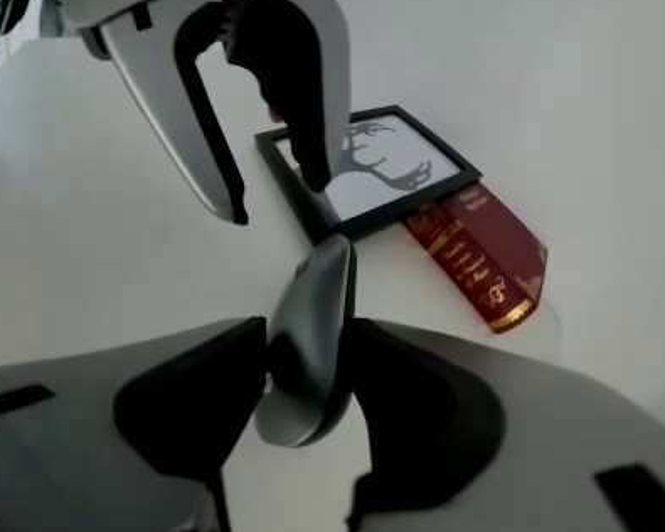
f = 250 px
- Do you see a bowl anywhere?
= No
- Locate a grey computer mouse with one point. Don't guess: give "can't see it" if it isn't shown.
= (307, 339)
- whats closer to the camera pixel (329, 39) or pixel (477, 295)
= pixel (329, 39)
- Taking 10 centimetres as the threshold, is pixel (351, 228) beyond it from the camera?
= Yes
